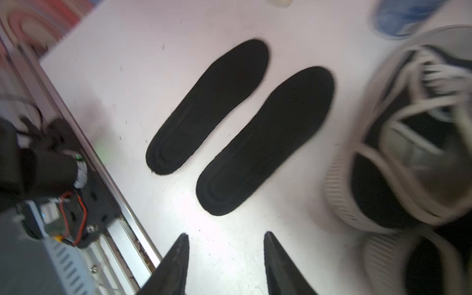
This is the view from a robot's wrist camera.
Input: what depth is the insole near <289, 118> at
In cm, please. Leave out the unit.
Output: 23.2
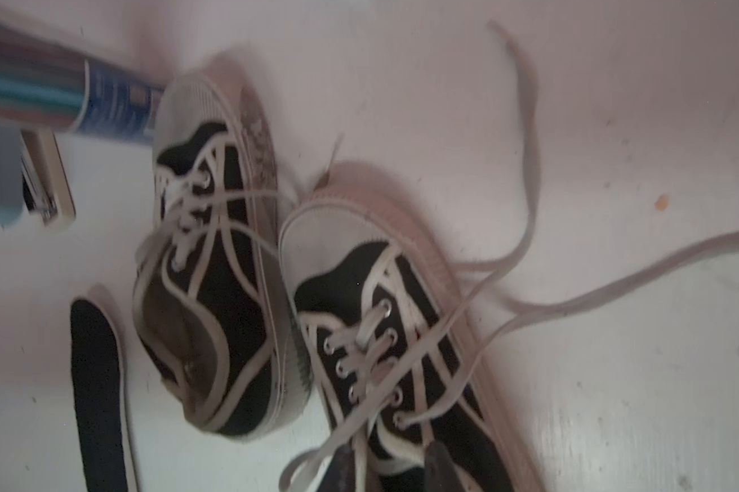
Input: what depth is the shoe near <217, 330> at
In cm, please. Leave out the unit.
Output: 22.7
